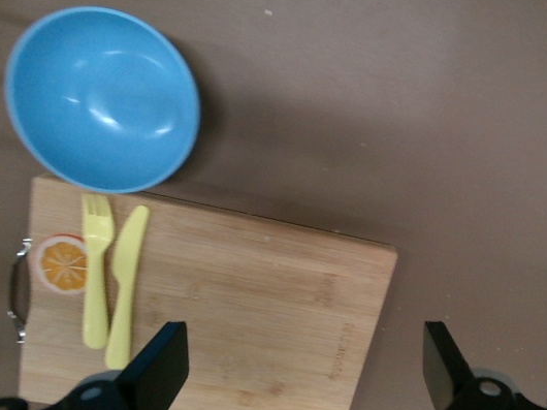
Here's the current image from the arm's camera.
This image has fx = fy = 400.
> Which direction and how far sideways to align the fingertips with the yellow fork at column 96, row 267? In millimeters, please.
left 203 mm
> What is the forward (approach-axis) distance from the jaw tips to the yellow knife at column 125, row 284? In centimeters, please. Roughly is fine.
20 cm
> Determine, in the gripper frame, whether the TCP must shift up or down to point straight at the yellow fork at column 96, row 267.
down
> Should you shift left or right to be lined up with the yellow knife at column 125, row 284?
left
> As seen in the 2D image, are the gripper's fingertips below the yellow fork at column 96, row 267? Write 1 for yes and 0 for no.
1
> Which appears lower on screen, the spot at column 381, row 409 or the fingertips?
the spot at column 381, row 409
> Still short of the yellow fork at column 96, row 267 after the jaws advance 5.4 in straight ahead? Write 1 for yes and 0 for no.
1
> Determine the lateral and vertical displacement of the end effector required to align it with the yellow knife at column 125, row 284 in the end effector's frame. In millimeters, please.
left 182 mm, down 54 mm
